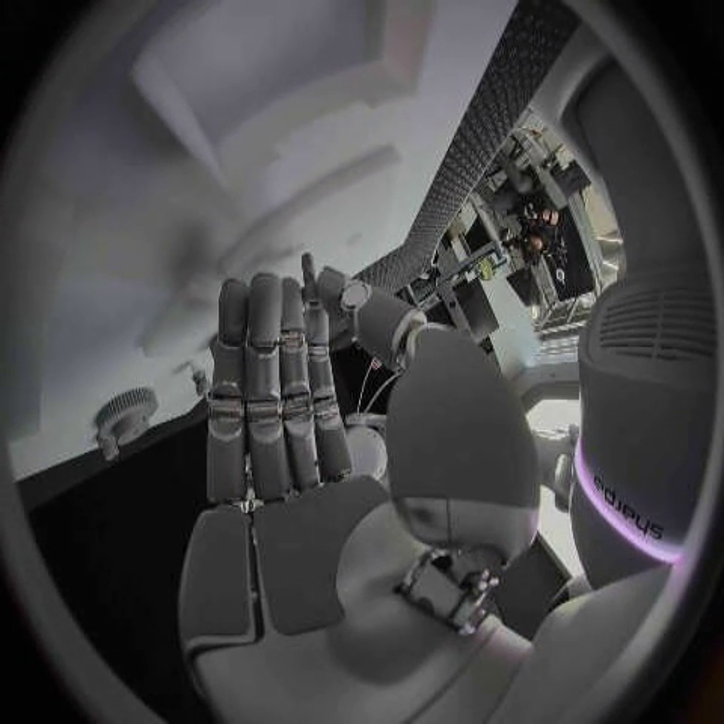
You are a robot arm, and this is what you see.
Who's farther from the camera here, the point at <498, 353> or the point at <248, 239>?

the point at <498, 353>

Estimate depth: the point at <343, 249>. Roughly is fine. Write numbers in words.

six inches

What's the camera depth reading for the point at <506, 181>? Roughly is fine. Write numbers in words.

fifty-seven inches

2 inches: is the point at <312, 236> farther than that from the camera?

yep

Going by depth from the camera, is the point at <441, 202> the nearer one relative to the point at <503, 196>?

yep

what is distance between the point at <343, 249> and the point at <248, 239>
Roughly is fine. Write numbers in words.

four inches

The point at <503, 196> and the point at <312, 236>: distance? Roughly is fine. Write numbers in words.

ninety-six inches

